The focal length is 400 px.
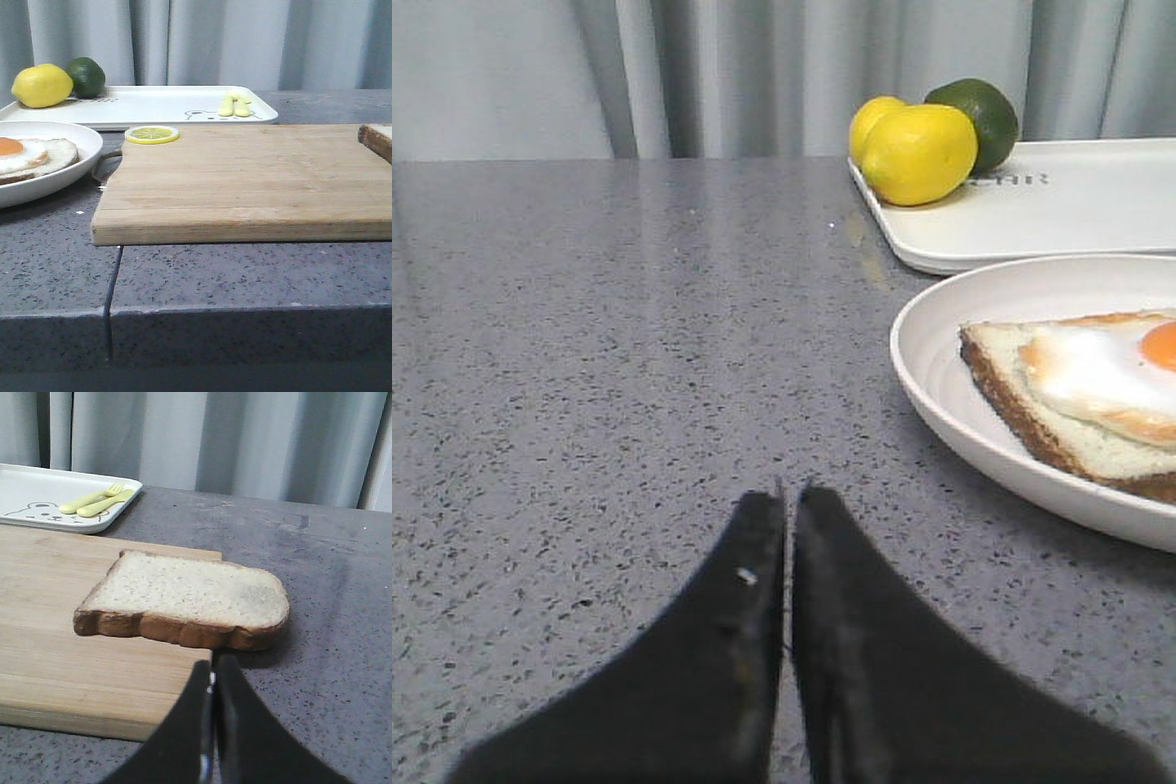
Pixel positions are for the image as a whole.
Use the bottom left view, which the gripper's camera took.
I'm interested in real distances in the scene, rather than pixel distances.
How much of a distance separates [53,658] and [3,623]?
0.052m

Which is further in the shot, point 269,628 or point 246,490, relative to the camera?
point 246,490

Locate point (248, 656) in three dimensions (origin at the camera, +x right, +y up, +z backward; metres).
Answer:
(0.036, -0.048, -0.280)

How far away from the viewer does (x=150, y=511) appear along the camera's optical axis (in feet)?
1.887

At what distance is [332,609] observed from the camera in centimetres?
35.3

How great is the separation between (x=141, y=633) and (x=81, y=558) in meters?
0.135

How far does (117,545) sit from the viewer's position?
1.311ft

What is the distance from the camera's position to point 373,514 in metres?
0.690

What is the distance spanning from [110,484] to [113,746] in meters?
0.543

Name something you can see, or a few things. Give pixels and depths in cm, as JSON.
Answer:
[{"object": "wooden board", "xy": [26, 628], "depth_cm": 26.2}, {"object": "tray", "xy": [10, 495], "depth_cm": 56.4}, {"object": "bread", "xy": [190, 598], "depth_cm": 28.0}]

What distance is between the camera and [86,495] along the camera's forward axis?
564mm

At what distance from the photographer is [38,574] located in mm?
330

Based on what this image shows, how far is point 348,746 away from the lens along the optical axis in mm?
215

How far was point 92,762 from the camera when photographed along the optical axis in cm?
19.4

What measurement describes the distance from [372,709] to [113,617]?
167mm

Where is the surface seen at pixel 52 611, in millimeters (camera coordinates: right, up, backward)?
(-99, -16, -283)

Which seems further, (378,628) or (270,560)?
(270,560)

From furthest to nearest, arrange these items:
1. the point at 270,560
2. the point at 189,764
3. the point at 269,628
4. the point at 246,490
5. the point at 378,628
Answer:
the point at 246,490 → the point at 270,560 → the point at 378,628 → the point at 269,628 → the point at 189,764
